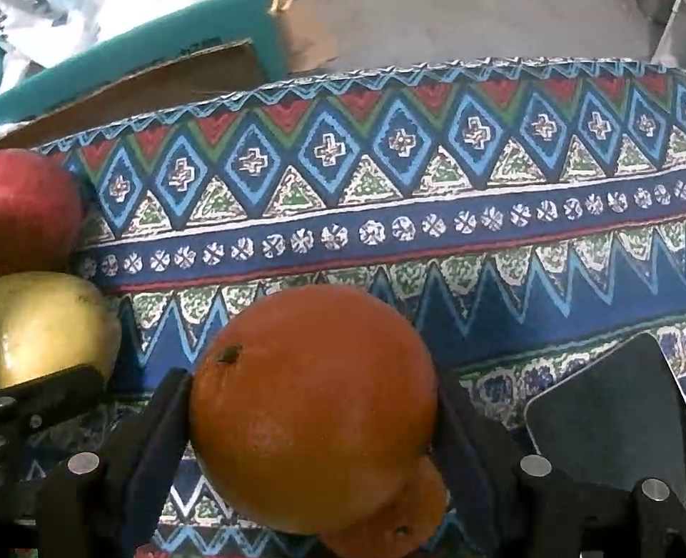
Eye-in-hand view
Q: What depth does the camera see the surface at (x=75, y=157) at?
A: about 20.8 centimeters
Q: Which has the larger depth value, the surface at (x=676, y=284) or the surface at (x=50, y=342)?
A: the surface at (x=676, y=284)
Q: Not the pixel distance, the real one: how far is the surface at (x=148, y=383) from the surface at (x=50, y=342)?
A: about 5.4 centimeters
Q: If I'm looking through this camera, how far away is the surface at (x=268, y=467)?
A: about 8.5 centimeters
